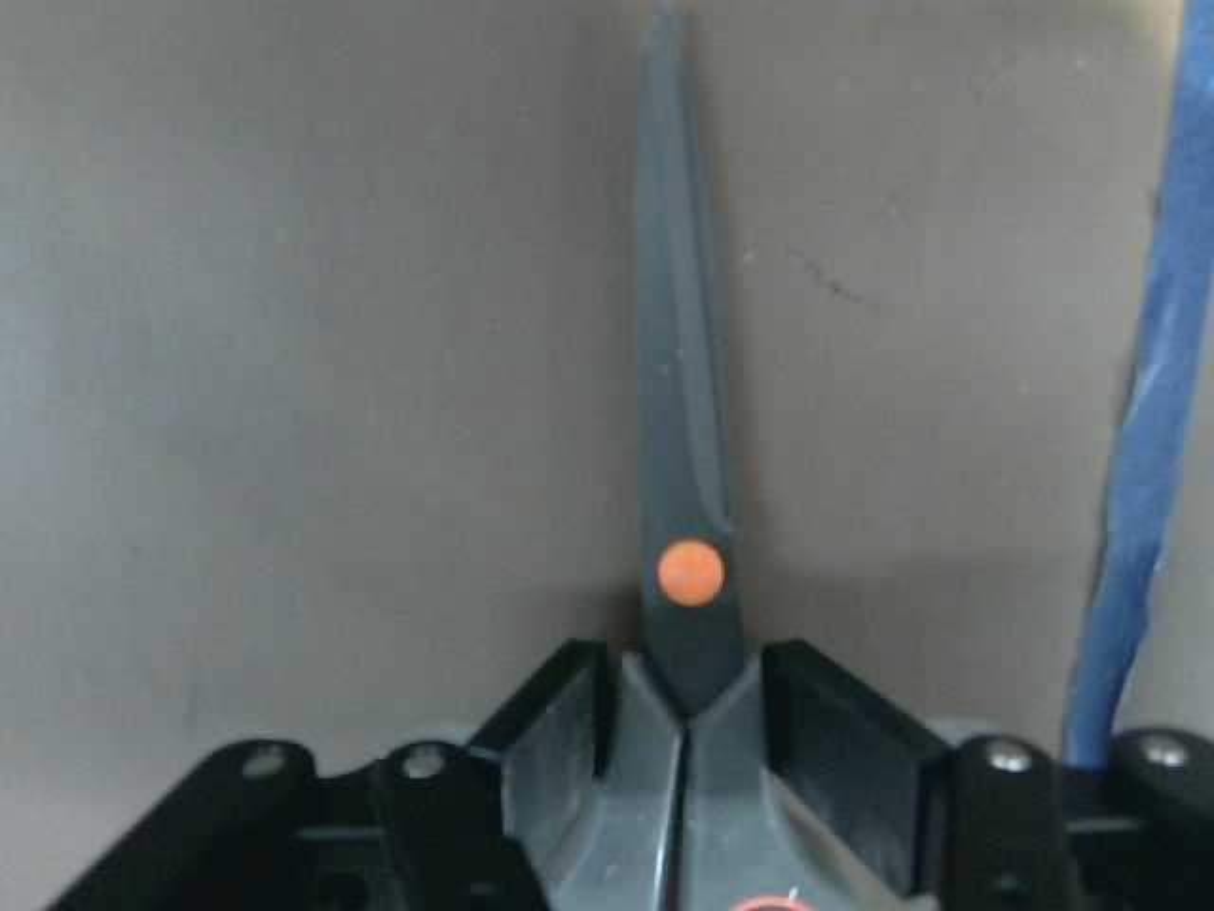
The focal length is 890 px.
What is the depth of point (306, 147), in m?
0.132
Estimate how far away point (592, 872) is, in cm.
12.8
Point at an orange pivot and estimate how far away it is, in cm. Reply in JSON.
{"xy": [693, 564], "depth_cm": 13.7}
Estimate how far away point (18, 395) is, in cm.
14.1
